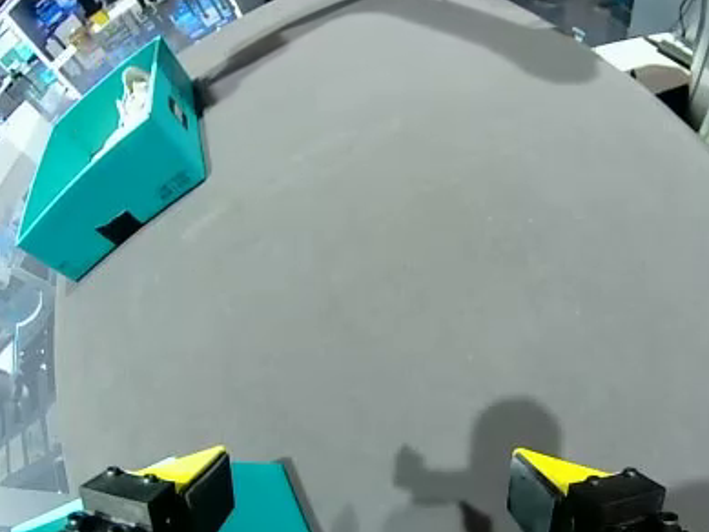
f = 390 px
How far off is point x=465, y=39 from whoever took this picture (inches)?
It's about 20.5 in away.

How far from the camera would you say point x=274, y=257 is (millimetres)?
Roughly 413 mm from the viewpoint.

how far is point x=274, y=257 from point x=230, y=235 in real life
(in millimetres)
Just about 78 mm.

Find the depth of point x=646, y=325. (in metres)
Around 0.267 m.

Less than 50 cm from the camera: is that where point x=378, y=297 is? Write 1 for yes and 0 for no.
1

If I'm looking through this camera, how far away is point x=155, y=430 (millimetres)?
Roughly 361 mm from the viewpoint.

